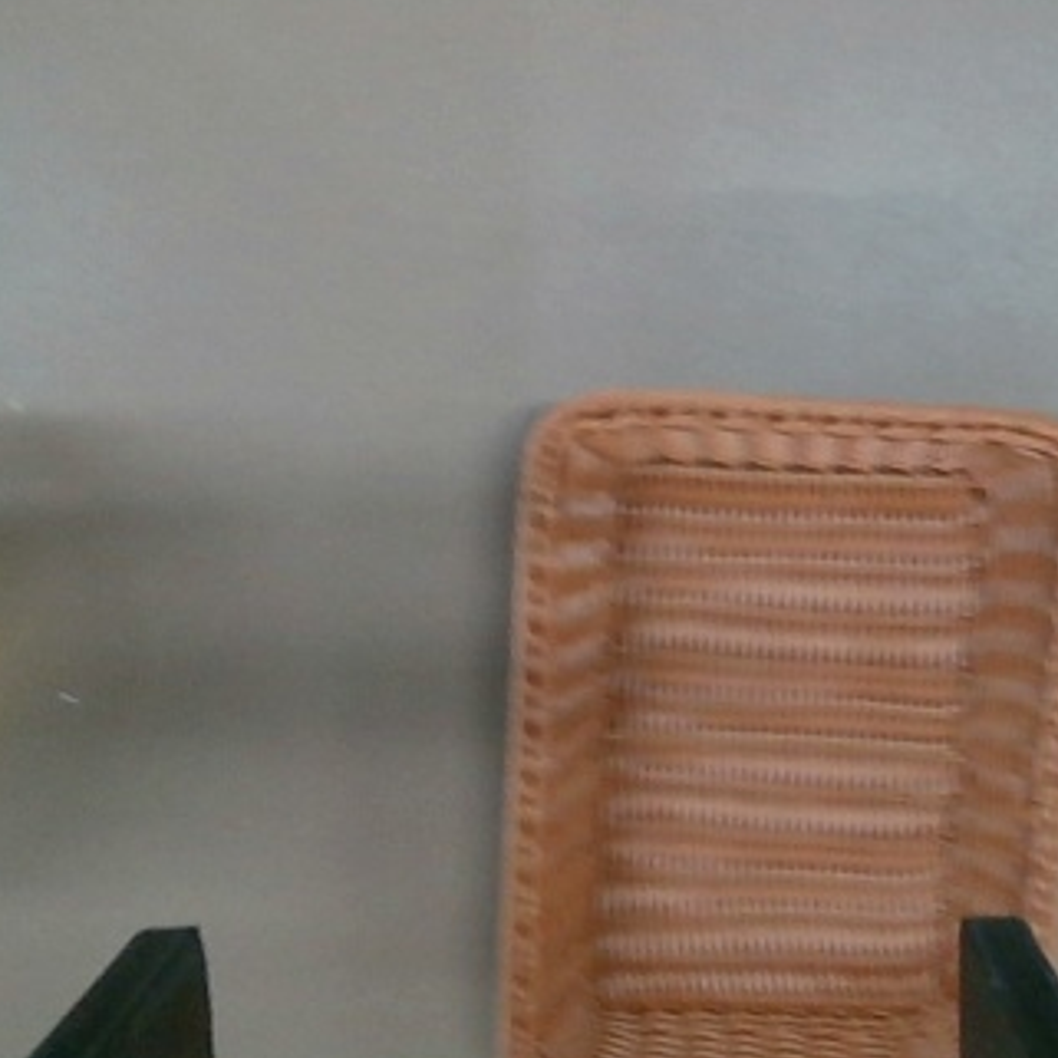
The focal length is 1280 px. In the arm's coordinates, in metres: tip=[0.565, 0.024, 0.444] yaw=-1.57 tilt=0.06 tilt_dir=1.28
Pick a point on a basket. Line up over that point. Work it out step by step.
Basket: pixel (805, 614)
Spot straight below the gripper: (690, 515)
Error right in the picture ≈ 0.054 m
Error up in the picture ≈ -0.048 m
Picture right, in the arm's axes = (cos(yaw), sin(yaw)) = (cos(-1.57), sin(-1.57)) = (0.001, -1.000)
Picture up, in the arm's axes = (-sin(yaw), cos(yaw)) = (1.000, 0.001)
Move = error right × picture right + error up × picture up = 0.054 × (0.001, -1.000) + (-0.048) × (1.000, 0.001) = (-0.048, -0.054) m
Goal = tip + move = (0.565, 0.024) + (-0.048, -0.054) = (0.517, -0.030) m
Length of the move = √((-0.048)² + (-0.054)²) = 0.072 m
Lined up to begin with (within 0.02 m)? 0.072 ≥ 0.02, so no
